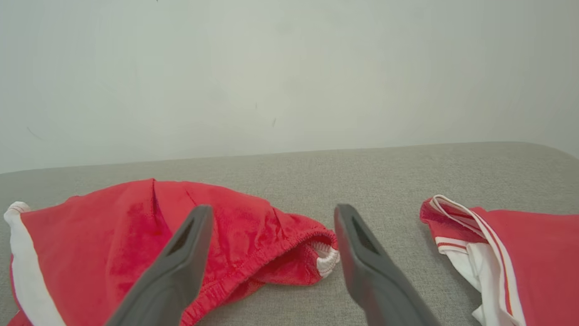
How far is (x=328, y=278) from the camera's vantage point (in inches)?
9.70

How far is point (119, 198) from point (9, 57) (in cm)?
58.4

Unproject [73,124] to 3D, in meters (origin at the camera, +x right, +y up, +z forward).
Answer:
(-0.469, 0.084, 0.654)

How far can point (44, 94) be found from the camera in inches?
24.76

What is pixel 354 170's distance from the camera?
0.397m

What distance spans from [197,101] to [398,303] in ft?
1.962

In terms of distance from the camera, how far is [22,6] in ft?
1.827

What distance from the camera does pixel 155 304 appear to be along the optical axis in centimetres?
6.9

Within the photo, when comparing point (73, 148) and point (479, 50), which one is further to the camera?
point (73, 148)

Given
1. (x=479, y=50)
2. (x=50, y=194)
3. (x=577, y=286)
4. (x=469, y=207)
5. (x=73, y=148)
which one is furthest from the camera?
(x=73, y=148)

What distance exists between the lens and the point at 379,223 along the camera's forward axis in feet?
0.975

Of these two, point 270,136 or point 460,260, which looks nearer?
point 460,260

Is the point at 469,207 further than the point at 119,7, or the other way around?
the point at 119,7

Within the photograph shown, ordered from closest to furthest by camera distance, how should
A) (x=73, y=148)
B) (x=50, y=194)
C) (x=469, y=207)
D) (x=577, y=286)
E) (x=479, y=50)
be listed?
(x=577, y=286) < (x=469, y=207) < (x=50, y=194) < (x=479, y=50) < (x=73, y=148)

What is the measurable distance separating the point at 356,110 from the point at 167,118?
1.237ft

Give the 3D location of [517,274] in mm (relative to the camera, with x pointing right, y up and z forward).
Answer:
(155, -76, 205)

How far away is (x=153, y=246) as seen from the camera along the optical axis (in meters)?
0.240

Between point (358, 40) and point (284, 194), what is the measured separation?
0.329 m

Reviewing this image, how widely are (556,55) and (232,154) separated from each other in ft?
1.988

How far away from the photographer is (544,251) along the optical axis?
221mm

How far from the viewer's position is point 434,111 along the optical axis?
0.579 metres

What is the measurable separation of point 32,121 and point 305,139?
602 mm

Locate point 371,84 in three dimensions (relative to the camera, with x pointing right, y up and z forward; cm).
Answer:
(14.8, 14.0, 56.8)
